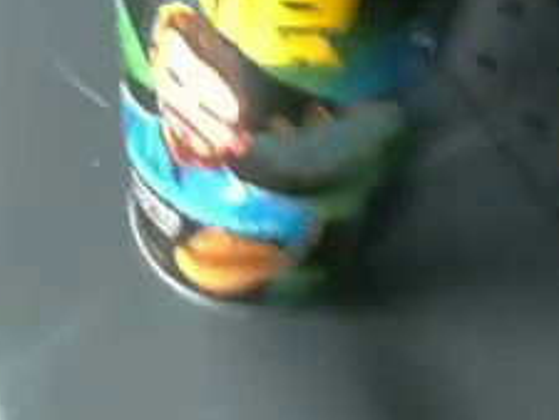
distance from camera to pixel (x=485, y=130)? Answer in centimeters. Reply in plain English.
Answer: The depth of pixel (x=485, y=130) is 25.4 centimeters.
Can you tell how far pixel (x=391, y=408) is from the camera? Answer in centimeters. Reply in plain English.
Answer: Pixel (x=391, y=408) sits 22.6 centimeters from the camera.
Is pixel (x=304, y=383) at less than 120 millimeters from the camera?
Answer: No.
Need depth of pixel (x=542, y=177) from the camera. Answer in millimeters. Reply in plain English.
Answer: Measured from the camera, pixel (x=542, y=177) is 250 millimeters away.
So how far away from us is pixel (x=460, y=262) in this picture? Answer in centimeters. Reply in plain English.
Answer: Pixel (x=460, y=262) appears at a camera distance of 24.7 centimeters.
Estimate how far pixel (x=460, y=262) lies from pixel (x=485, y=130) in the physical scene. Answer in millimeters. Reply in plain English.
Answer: The vector from pixel (x=485, y=130) to pixel (x=460, y=262) has a length of 41 millimeters.
